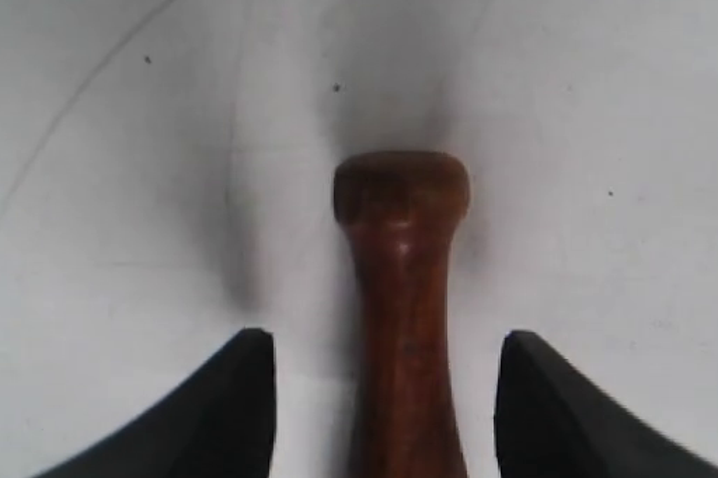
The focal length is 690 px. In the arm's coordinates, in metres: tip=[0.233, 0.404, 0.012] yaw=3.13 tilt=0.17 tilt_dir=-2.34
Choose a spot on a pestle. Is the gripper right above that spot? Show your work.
Pestle: at (405, 376)
Where the gripper would land: (387, 417)
Error right in the image ≈ 0.003 m
Error up in the image ≈ 0.009 m
Image right, in the arm's axes = (cos(yaw), sin(yaw)) = (cos(3.13), sin(3.13)) = (-1.000, 0.012)
Image up, in the arm's axes = (-sin(yaw), cos(yaw)) = (-0.012, -1.000)
Move = error right × image right + error up × image up = 0.003 × (-1.000, 0.012) + 0.009 × (-0.012, -1.000) = (-0.003, -0.009) m
Target = tip + move = (0.233, 0.404) + (-0.003, -0.009) = (0.230, 0.395) m
Distance to move = √((-0.003)² + (-0.009)²) = 0.009 m
Lined up (within 0.02 m)? 0.009 < 0.02, so yes
